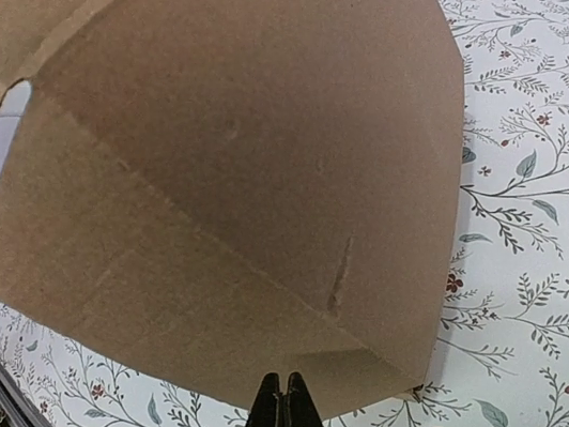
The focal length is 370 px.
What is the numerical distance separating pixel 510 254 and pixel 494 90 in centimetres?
18.2

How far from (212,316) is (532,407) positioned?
207 mm

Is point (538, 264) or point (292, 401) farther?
point (538, 264)

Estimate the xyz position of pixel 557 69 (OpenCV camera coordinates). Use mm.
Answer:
(291, -149, 290)

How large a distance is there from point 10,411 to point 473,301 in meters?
0.50

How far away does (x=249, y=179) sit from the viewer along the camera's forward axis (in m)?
0.07

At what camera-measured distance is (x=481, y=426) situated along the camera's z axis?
171mm

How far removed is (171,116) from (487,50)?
416 millimetres

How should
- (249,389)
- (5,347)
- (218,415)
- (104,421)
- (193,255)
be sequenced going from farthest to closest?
(5,347), (104,421), (218,415), (249,389), (193,255)

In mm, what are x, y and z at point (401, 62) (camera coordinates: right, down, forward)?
(53, -68, 150)

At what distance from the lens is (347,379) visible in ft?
0.42

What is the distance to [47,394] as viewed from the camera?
30.6cm

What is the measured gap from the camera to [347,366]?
119 millimetres

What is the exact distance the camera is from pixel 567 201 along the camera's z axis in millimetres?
222

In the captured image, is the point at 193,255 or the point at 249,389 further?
the point at 249,389

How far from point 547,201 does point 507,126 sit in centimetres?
8.6

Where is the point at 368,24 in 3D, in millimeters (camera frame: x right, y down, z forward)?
(32, -72, 124)

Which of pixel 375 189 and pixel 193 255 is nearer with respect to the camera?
pixel 193 255

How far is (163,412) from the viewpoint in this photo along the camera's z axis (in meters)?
0.25

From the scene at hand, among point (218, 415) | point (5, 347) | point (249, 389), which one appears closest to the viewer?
point (249, 389)

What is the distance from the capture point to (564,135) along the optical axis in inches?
9.85

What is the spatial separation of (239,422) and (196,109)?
238 mm

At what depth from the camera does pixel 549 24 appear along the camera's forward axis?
1.088 feet
